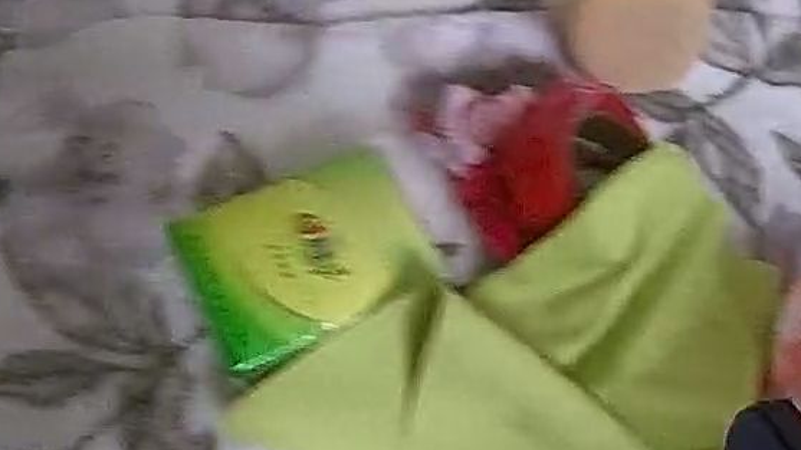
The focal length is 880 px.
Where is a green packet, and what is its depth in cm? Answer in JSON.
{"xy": [295, 260], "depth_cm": 22.7}
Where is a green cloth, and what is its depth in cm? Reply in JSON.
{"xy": [614, 294], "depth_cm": 23.0}
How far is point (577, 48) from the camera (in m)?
0.268
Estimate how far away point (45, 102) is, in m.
0.270
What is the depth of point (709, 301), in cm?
23.5
